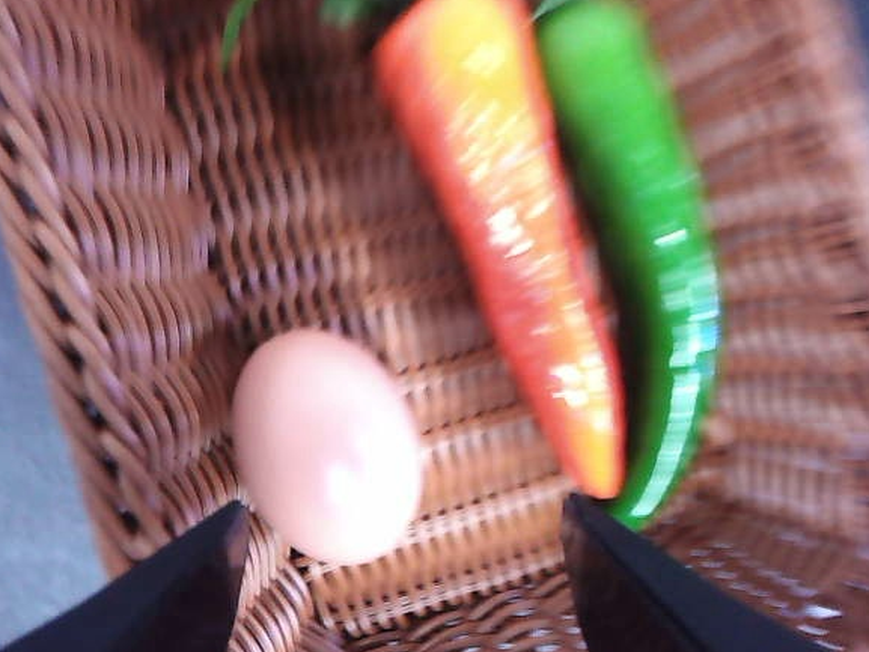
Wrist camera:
i wonder if the egg is wider than 3.1 centimeters
a: Yes
b: No
a: Yes
Between the egg @ (324,426) and the basket @ (193,211), how far is it?
a: 4.0 centimeters
b: 7.2 centimeters
c: 13.0 centimeters
d: 23.2 centimeters
b: 7.2 centimeters
